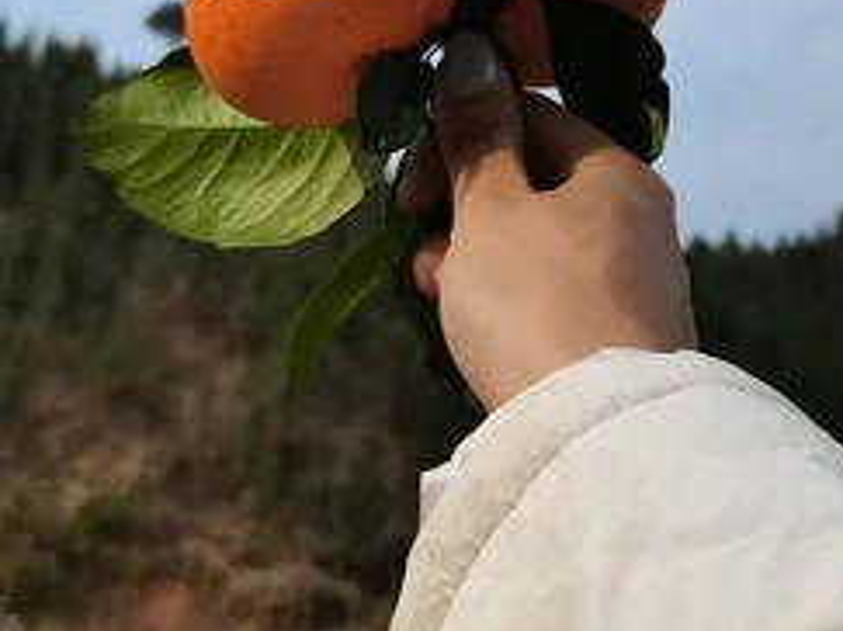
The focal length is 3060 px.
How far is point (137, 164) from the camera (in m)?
0.718
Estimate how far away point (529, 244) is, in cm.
62.0
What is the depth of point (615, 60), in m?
0.681
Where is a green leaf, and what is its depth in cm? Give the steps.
Location: (220, 164)
Endpoints: (84, 123), (355, 202)
Size in the image = √((355 - 84)² + (202 - 123)²) = 282 px
True size ≈ 6.6 cm
Depth = focal length · true size / size in the image = 3060 · 6.6 / 282 = 71.6 cm
